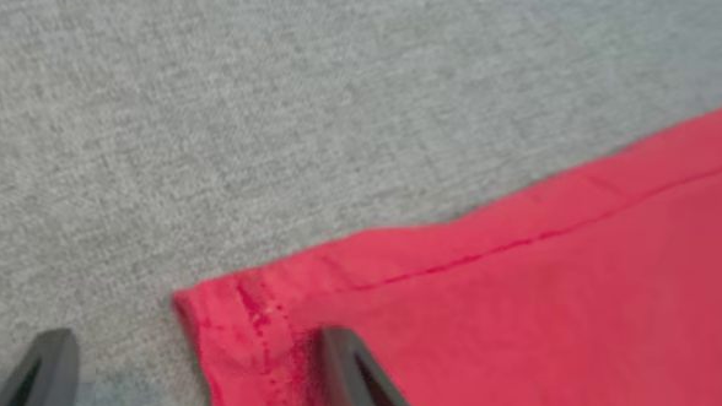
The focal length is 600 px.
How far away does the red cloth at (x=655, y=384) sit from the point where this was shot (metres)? The range from the camera to the red cloth at (x=655, y=384) is 0.129 meters.
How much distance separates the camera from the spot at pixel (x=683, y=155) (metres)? The spot at pixel (x=683, y=155) sits 0.159 meters from the camera.
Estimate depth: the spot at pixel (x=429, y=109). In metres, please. As far as I can tell, the spot at pixel (x=429, y=109) is 0.143 meters from the camera.
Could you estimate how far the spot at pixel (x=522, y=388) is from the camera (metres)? The spot at pixel (x=522, y=388) appears at a camera distance of 0.116 meters.
